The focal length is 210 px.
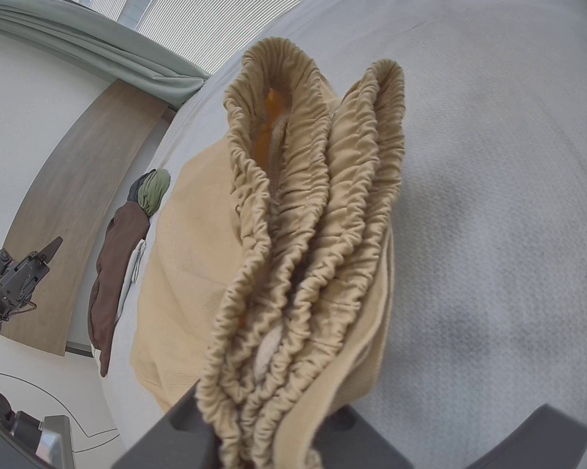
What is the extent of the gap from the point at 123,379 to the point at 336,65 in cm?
47.9

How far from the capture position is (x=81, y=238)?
1.925 ft

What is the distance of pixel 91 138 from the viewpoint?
2.199 feet

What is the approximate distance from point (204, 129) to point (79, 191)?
80.0 cm

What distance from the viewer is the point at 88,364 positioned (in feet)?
1.50

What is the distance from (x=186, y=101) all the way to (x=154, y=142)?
1.044ft

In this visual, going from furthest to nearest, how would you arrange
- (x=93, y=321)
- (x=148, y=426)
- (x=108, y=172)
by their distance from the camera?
1. (x=108, y=172)
2. (x=93, y=321)
3. (x=148, y=426)

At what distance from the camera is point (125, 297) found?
1.037 ft

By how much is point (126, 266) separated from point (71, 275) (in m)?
0.59

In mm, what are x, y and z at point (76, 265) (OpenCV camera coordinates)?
(-879, 116, 551)

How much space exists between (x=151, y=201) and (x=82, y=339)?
0.77m

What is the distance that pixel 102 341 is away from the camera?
0.31 meters

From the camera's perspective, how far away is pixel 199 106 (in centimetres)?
55.7

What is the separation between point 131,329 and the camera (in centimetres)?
23.7

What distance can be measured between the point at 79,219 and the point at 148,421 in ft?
3.09

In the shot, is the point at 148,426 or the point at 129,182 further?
the point at 129,182

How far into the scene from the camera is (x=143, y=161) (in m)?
0.89

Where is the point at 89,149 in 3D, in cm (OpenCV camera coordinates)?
(-96.2, -44.1, 66.0)

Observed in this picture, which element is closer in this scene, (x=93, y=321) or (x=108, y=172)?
(x=93, y=321)

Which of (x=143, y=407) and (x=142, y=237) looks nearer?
(x=143, y=407)

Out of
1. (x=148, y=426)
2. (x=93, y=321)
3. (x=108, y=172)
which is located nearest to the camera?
(x=148, y=426)

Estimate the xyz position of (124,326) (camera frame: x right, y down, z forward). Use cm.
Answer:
(-29.2, 16.1, 26.2)

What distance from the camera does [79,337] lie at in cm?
49.9
